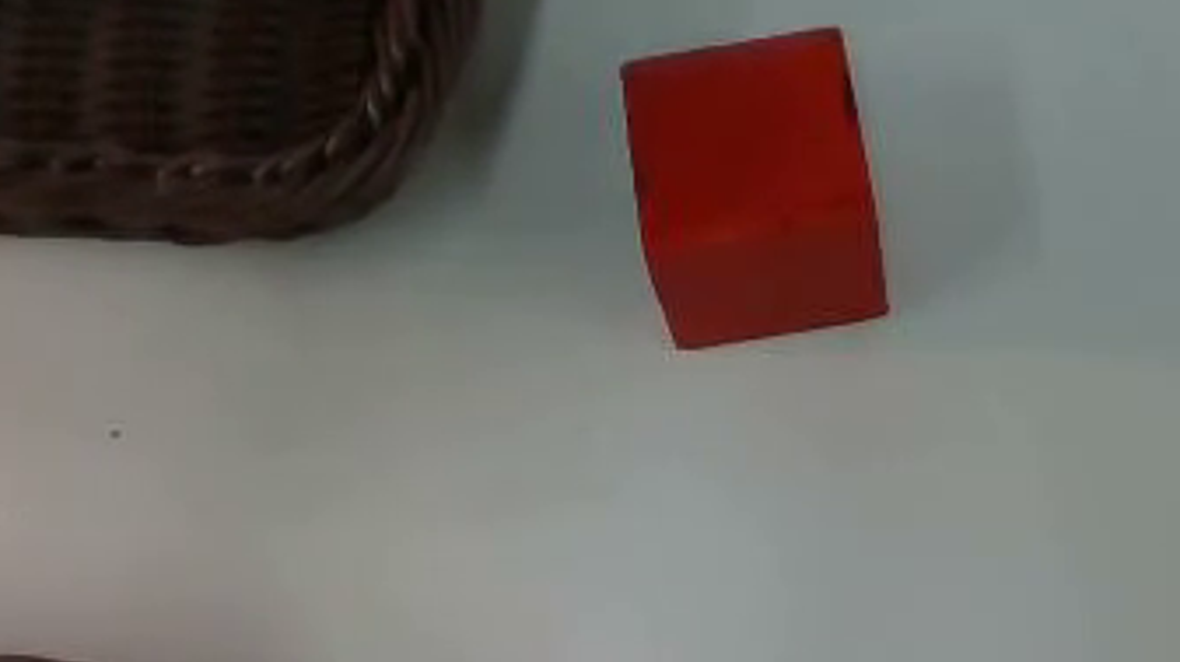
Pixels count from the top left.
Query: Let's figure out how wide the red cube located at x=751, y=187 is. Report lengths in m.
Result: 0.049 metres
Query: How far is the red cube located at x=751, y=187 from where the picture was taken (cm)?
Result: 44.6 centimetres
